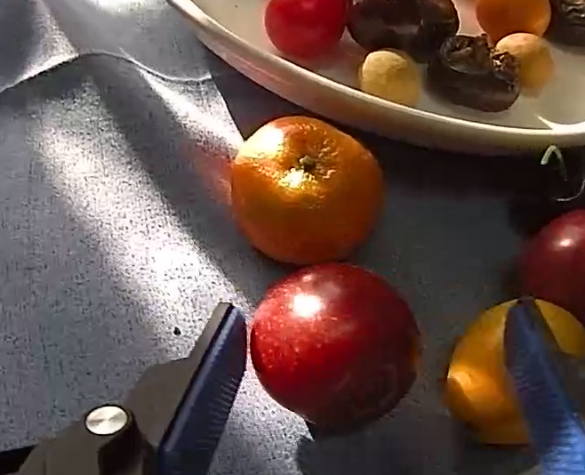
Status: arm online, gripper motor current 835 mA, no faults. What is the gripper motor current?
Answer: The gripper motor current is 835 mA.
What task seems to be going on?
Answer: Picking up fruit, perhaps to put on the plate.
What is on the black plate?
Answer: The plate is white; it holds small round items and dark wrinkled ones.
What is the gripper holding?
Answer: It doesn't seem to be gripping anything yet, but a shiny red fruit sits between its open fingers.
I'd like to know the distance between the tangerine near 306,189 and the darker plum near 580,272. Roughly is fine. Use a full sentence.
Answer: The actual distance between the tangerine near 306,189 and the darker plum near 580,272 is close to 3 inches.
